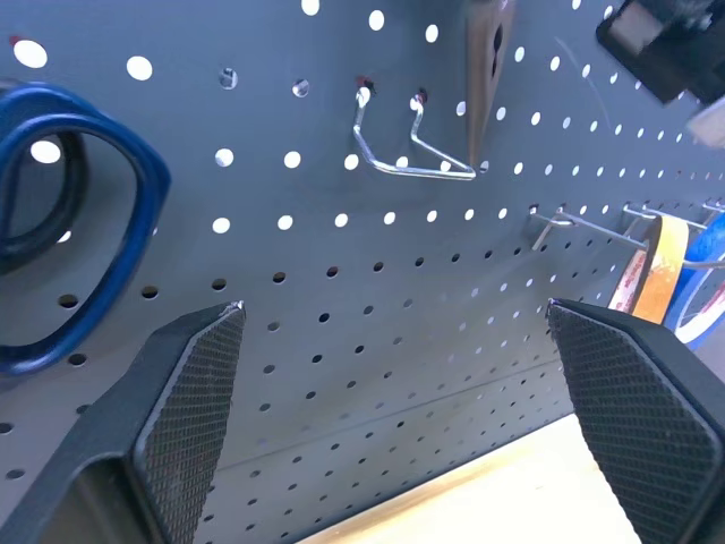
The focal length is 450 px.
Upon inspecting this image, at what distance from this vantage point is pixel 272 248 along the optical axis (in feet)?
0.540

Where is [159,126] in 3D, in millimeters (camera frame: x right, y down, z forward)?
(-57, -42, 126)

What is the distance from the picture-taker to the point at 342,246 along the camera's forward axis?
18.0cm

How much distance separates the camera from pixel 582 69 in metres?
0.194

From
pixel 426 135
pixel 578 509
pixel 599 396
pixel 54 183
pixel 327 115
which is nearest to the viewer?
pixel 599 396

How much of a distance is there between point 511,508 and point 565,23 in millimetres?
319

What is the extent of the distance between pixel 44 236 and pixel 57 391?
2.72 inches

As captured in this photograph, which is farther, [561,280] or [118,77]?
[561,280]

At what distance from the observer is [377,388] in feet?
0.798

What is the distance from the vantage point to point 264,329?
0.183 meters

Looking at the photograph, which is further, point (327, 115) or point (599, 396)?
point (327, 115)

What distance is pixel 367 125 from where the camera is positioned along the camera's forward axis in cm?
15.7

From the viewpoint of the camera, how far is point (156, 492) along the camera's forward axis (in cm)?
6.1

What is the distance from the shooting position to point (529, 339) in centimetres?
30.1

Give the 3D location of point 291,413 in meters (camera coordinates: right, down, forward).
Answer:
(-0.034, 0.068, 0.219)

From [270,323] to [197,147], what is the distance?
7.7 cm

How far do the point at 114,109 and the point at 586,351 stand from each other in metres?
0.131
